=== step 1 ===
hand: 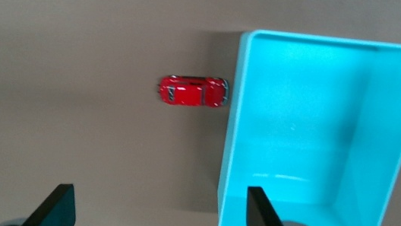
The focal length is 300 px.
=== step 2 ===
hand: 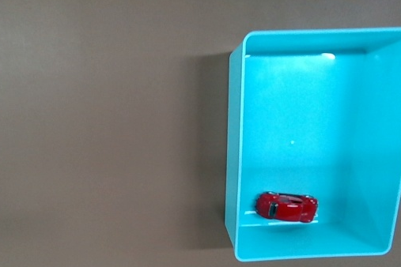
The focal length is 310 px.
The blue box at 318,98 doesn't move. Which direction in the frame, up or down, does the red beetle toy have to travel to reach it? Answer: up
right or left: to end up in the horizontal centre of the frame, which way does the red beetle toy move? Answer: left
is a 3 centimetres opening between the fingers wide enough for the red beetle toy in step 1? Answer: no
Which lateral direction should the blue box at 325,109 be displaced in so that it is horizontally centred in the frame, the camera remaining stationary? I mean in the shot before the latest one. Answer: left
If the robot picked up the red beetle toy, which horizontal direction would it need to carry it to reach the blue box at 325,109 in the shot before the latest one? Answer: right
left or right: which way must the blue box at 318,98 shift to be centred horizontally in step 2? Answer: left
